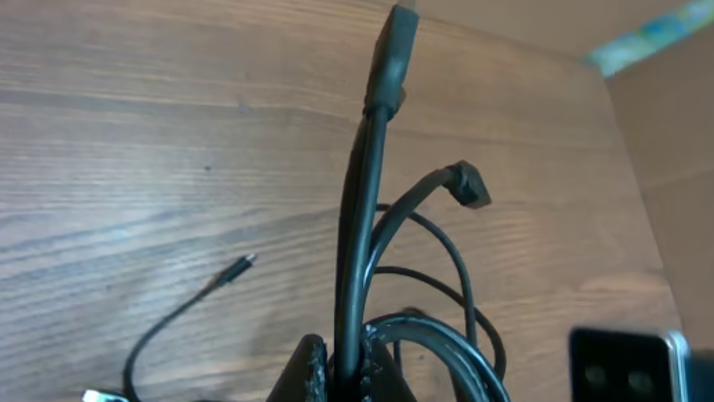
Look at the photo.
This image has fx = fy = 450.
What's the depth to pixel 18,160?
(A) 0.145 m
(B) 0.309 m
B
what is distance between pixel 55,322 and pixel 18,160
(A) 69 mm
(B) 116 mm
B
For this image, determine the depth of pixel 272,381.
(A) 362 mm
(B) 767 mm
A
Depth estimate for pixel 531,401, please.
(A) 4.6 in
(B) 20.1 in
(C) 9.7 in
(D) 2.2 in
B
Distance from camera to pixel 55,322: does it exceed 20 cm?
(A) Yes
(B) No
A
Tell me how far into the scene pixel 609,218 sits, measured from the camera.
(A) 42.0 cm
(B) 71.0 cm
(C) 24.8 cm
B
